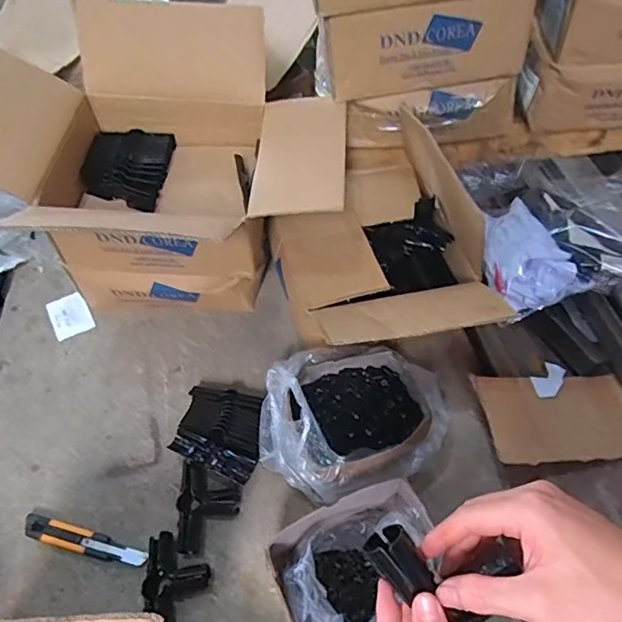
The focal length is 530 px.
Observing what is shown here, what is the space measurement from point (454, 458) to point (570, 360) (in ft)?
0.87

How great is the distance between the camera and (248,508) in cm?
75.0

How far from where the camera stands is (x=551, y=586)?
11.39 inches

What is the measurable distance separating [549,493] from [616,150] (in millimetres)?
984

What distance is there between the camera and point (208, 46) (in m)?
0.84

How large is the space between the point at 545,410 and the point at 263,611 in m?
0.51

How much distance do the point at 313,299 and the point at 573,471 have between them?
46.0cm

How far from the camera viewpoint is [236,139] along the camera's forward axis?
0.95 m

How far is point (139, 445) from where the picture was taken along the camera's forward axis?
0.82 m

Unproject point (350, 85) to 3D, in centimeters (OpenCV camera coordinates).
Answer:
(6.3, -35.1, 84.8)

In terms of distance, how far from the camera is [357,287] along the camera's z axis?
2.656 ft

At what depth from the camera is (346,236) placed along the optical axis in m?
0.89

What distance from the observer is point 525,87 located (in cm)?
92.6

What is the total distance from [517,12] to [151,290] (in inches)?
27.24

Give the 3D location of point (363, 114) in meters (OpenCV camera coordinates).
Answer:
(0.089, -0.327, 0.905)

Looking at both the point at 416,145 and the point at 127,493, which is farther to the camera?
the point at 416,145

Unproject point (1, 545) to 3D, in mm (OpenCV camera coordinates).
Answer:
(-432, 329, 731)

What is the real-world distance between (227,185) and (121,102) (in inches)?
8.60

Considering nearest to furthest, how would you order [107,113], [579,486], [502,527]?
[502,527]
[579,486]
[107,113]

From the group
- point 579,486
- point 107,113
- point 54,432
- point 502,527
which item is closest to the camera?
point 502,527

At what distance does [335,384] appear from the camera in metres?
0.81

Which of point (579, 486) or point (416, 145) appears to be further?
point (416, 145)

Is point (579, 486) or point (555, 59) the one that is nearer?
point (579, 486)
